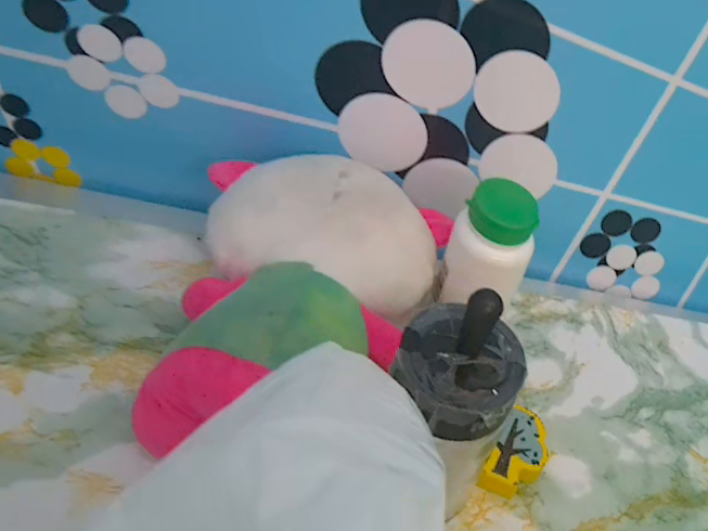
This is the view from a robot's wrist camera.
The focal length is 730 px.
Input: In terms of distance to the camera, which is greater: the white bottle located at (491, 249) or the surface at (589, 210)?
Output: The surface at (589, 210).
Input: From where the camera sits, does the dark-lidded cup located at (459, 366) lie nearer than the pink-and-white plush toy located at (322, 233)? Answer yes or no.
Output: Yes.
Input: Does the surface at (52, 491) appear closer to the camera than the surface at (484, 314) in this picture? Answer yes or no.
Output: No.
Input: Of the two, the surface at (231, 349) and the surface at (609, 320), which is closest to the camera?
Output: The surface at (231, 349).
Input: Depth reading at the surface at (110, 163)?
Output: 55.1 cm.
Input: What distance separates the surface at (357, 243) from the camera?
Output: 43.5 cm.
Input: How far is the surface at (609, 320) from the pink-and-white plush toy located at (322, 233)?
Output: 23.9 cm.
